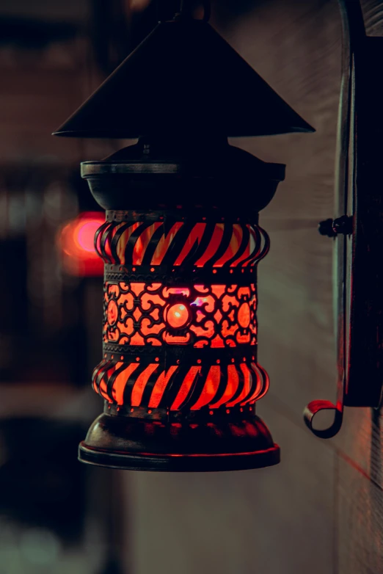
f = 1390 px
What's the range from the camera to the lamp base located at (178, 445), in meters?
0.944 meters
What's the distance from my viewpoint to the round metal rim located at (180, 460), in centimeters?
93.7 centimeters
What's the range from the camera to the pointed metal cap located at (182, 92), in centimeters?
93.7 centimeters
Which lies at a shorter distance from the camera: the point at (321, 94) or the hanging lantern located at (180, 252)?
the hanging lantern located at (180, 252)
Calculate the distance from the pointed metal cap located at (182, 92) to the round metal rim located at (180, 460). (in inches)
9.8 inches
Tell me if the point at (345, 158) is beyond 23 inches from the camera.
yes
